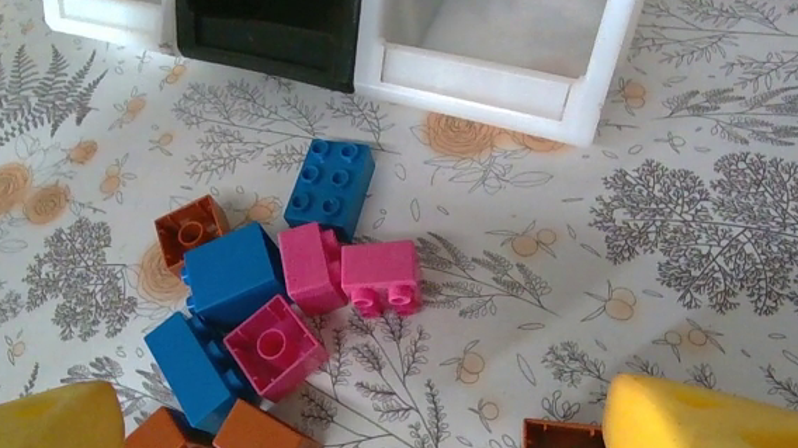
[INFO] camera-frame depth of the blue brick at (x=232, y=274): 0.245 m
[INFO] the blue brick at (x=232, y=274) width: 0.045 m
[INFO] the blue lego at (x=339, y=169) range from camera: 0.277 m
